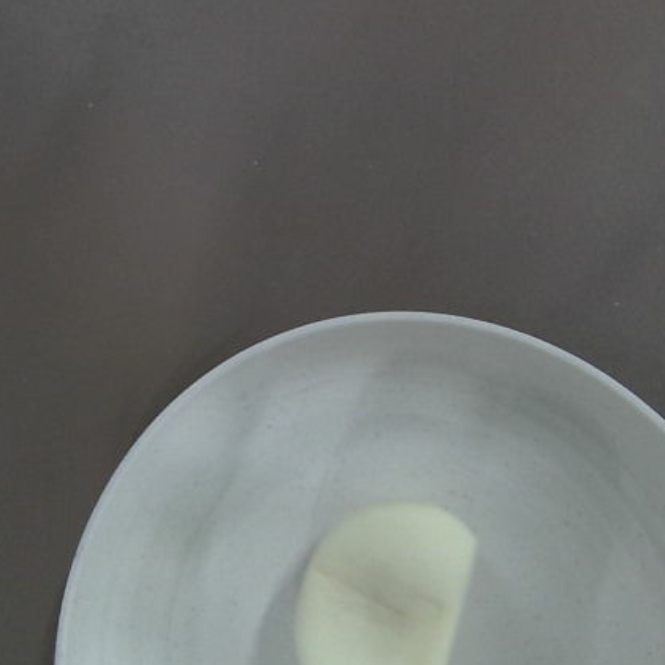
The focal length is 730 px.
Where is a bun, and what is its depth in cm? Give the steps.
Position in the image: (387, 610)
Edges: (298, 592), (455, 631)
Span in pixels = √((455 - 298)² + (631 - 592)²) = 162 px
True span ≈ 4.9 cm
Distance = focal length · true span / span in pixels = 730 · 4.9 / 162 = 22.1 cm
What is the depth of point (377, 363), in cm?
22.8
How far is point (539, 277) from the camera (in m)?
0.242
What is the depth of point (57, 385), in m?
0.271
